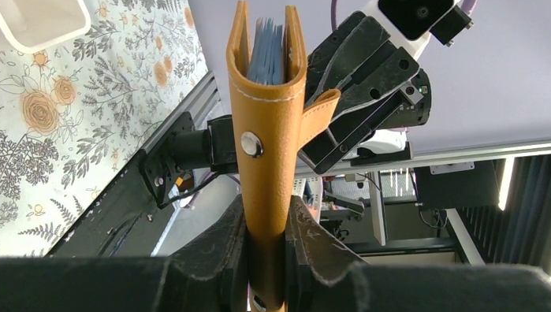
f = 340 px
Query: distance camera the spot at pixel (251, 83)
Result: 7.2 cm
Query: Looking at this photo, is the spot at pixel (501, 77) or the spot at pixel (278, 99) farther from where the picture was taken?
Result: the spot at pixel (501, 77)
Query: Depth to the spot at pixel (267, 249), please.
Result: 10.6 cm
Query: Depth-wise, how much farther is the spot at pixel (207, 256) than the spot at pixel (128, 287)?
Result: 4.7 cm
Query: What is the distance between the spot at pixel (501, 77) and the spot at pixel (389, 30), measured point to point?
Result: 65.8 cm
